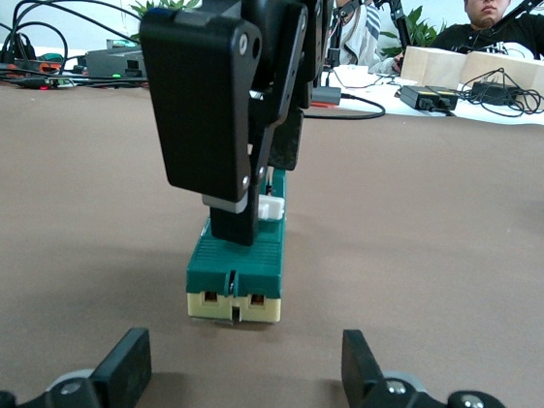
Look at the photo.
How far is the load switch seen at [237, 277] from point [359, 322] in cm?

approximately 6.5 centimeters

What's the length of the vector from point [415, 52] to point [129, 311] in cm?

approximately 108.3 centimeters

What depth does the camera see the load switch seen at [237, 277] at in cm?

approximately 16.5 centimeters

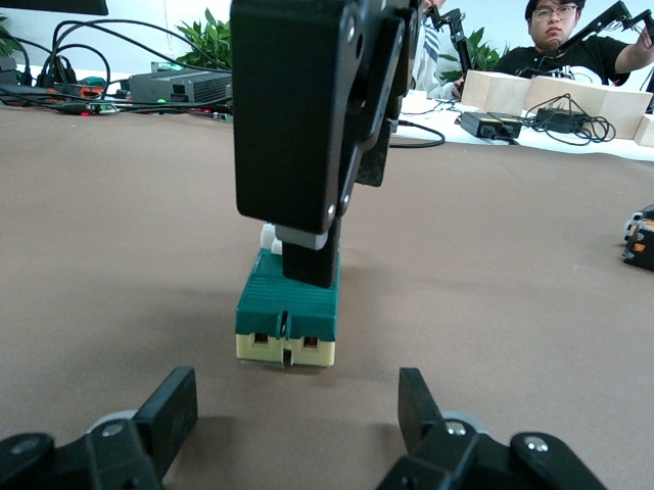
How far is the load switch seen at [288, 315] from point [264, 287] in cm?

approximately 2.2 centimeters

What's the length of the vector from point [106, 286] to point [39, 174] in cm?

approximately 23.5 centimeters

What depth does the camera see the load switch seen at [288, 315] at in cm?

approximately 16.5 centimeters

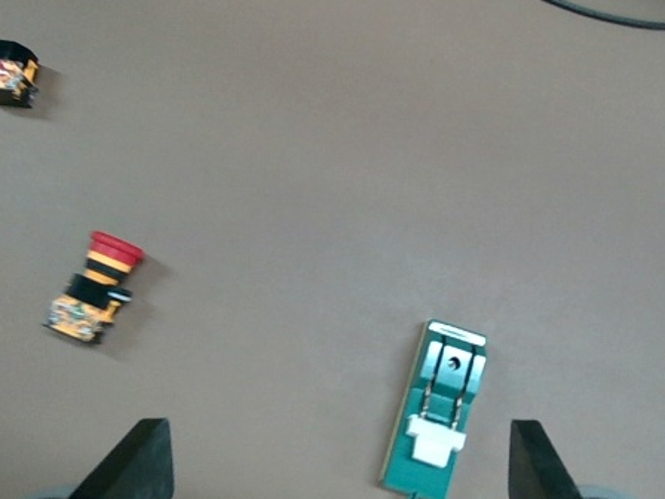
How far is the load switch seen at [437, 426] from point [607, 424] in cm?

approximately 14.5 centimeters

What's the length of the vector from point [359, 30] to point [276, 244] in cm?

approximately 20.4 centimeters

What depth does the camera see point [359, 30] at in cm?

approximately 49.7 centimeters

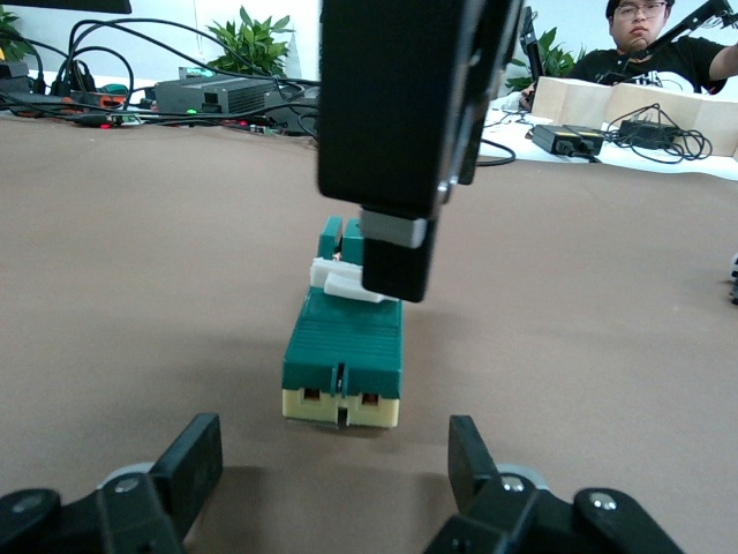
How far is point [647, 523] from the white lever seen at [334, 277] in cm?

approximately 12.4 centimeters

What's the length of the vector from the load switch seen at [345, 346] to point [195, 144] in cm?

approximately 48.5 centimeters

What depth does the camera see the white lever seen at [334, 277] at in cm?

approximately 17.9 centimeters

